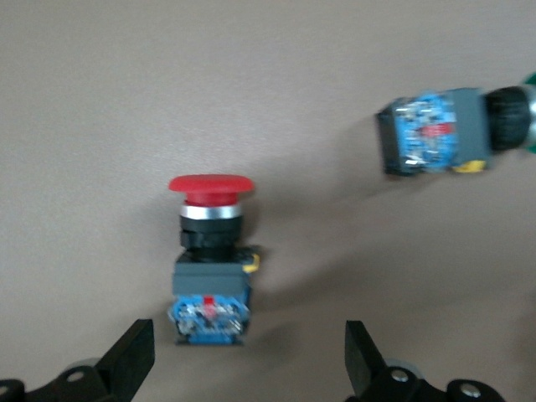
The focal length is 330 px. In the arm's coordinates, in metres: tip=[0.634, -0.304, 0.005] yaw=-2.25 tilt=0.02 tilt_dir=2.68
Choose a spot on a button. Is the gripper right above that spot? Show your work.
Button: at (211, 252)
Going straight down, the gripper lands at: (250, 327)
Gap right in the picture ~ -0.015 m
Gap up in the picture ~ 0.041 m
Picture right, in the arm's axes = (cos(yaw), sin(yaw)) = (cos(-2.25), sin(-2.25)) = (-0.628, -0.778)
Picture up, in the arm's axes = (-sin(yaw), cos(yaw)) = (0.778, -0.628)
Move = gap right * picture right + gap up * picture up = -0.015 * (-0.628, -0.778) + 0.041 * (0.778, -0.628) = (0.041, -0.014) m
Goal = tip + move = (0.634, -0.304) + (0.041, -0.014) = (0.675, -0.318) m
Length of the move = sqrt(0.041**2 + (-0.014)**2) = 0.043 m
Lined up (within 0.02 m)? 0.043 >= 0.02, so no
